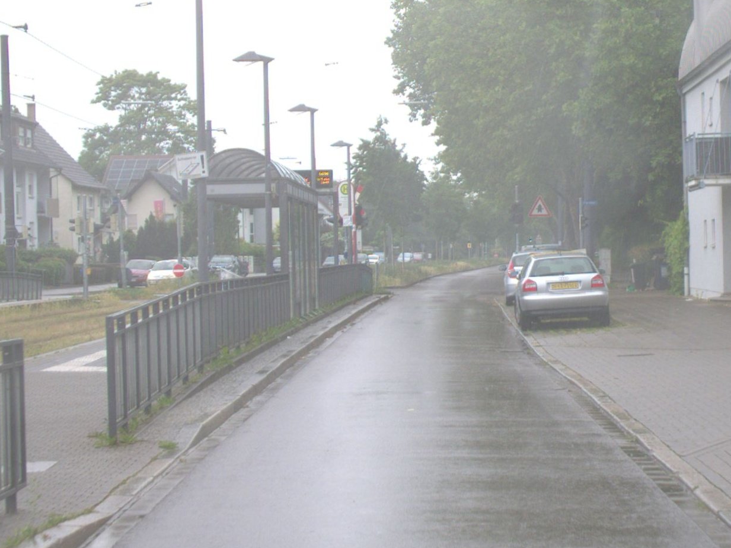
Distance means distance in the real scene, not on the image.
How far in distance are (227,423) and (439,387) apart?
4775mm

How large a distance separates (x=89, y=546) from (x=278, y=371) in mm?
13173

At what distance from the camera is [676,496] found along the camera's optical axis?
12738 mm

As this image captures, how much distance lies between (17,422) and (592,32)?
48198mm

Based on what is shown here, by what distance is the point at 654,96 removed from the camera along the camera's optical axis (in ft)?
189

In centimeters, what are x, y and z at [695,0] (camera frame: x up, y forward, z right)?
(785, 5830, 951)

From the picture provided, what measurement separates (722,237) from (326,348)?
22677 mm

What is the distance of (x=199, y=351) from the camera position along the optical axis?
2016 centimetres

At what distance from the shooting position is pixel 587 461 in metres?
14.7

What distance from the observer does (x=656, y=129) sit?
60.4 meters

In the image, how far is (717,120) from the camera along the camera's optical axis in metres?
51.0

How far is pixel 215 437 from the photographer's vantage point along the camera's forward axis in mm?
16152

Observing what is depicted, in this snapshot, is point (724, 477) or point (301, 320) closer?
point (724, 477)

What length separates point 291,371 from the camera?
2429 centimetres

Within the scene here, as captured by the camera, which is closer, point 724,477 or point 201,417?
point 724,477

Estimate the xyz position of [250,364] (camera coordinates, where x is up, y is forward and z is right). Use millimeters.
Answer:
(-1063, 24039, -1353)

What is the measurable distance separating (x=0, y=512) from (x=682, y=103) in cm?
4826

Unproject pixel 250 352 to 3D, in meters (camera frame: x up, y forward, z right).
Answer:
(-0.91, 23.91, -1.35)

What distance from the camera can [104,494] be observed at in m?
12.5

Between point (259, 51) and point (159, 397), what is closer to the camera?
point (159, 397)

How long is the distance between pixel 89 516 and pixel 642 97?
5147 cm

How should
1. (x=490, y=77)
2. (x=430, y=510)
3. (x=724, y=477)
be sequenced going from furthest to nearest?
(x=490, y=77)
(x=724, y=477)
(x=430, y=510)

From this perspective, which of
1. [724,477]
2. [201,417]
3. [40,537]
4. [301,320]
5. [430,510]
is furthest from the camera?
[301,320]
